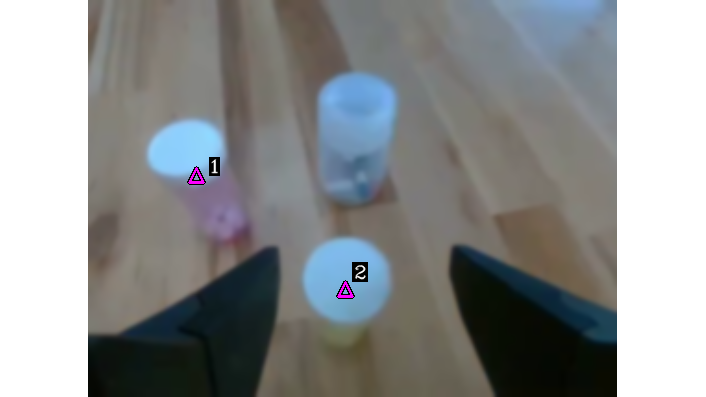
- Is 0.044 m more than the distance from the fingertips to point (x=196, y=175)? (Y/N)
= N
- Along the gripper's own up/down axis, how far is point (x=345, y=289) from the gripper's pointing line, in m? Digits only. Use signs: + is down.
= 0.022
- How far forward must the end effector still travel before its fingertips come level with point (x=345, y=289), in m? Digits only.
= 0.017
